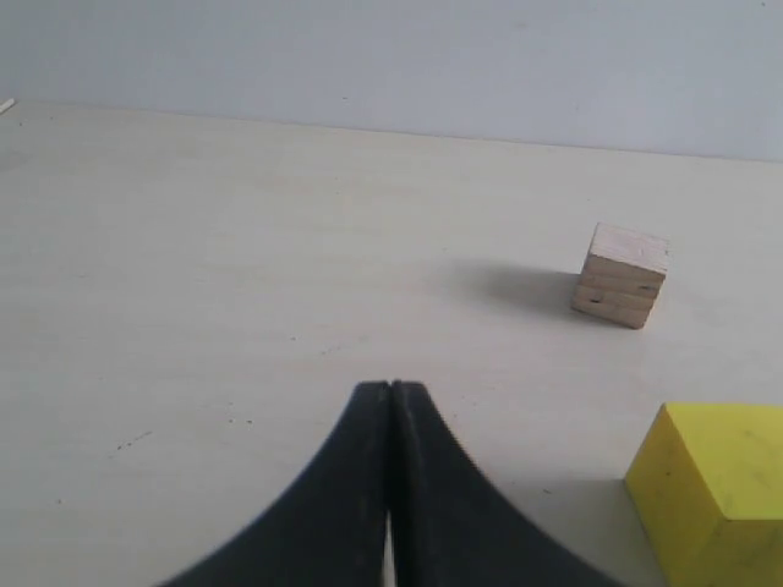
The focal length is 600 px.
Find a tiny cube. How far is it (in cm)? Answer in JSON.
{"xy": [627, 263], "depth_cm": 40.3}
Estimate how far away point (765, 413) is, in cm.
28.7
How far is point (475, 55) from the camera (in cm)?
61.8
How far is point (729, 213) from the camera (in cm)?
58.1
